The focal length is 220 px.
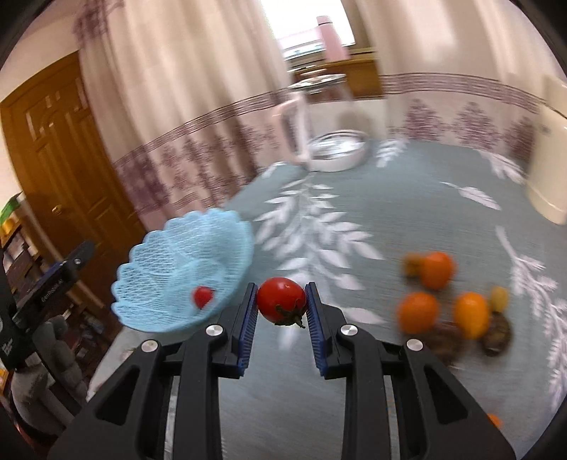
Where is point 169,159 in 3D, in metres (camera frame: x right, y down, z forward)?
(-0.636, -0.418, 1.074)

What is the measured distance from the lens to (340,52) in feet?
1.431

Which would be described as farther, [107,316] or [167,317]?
[107,316]

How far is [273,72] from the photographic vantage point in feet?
1.703

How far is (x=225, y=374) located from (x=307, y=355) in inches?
5.59

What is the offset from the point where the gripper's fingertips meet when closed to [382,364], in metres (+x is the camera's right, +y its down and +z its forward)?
(0.035, 0.011, -0.068)

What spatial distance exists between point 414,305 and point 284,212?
0.823ft

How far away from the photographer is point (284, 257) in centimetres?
28.7

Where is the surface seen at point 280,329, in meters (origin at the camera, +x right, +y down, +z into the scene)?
(-0.002, 0.100, 0.212)

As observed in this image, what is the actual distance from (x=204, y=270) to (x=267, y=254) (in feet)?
0.319

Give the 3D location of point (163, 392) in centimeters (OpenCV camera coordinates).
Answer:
(-4.1, 5.5, 5.1)

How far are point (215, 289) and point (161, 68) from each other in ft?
3.360

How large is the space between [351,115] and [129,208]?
5.628 feet

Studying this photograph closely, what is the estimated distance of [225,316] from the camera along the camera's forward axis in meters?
0.091

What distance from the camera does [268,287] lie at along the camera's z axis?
0.113 m

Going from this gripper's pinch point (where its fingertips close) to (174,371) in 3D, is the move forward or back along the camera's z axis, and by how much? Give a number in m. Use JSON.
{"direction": "back", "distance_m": 0.068}

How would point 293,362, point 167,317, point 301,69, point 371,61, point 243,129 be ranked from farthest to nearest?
point 243,129 > point 301,69 > point 371,61 > point 167,317 > point 293,362

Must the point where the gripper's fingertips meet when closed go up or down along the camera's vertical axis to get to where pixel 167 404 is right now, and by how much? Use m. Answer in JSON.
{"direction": "down", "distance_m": 0.024}

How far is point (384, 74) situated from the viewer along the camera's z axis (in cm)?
36.0

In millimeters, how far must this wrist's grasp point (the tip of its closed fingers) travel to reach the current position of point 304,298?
19

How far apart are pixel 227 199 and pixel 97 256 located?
4.347 ft

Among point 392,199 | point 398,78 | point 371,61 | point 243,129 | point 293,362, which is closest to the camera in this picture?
point 293,362

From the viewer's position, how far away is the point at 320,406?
139 millimetres

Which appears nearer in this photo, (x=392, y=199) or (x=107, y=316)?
(x=392, y=199)

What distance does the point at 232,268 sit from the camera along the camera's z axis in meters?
0.289

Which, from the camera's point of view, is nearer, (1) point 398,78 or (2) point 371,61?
(1) point 398,78

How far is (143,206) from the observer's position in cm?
132.3
